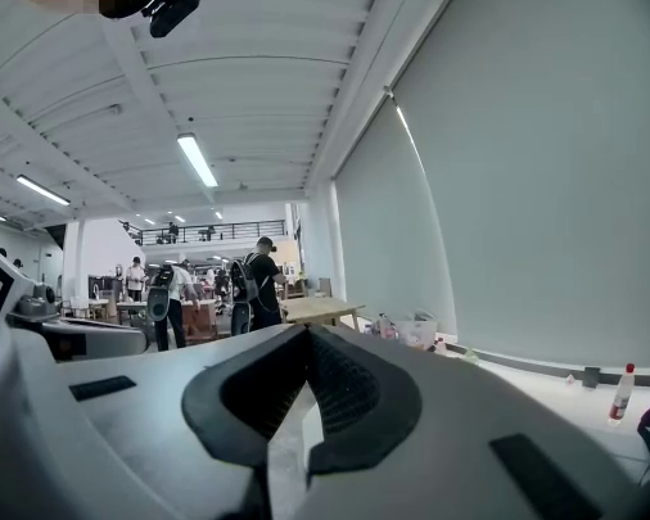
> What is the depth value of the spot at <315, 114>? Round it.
183 cm
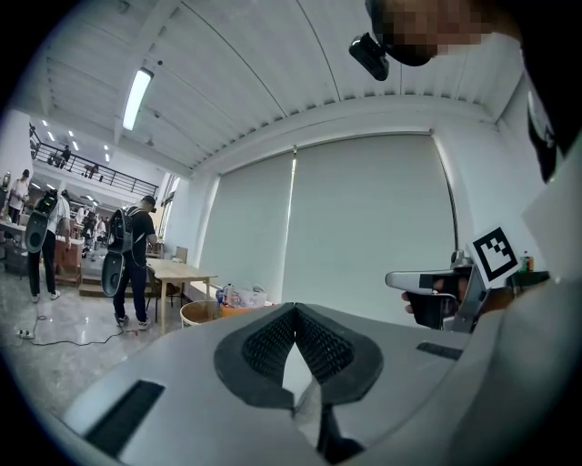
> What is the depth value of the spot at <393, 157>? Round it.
112 cm
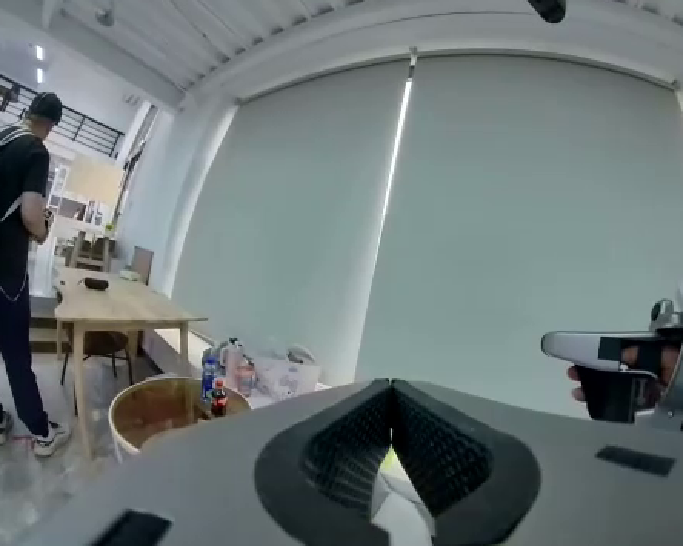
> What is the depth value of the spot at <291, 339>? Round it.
126 cm
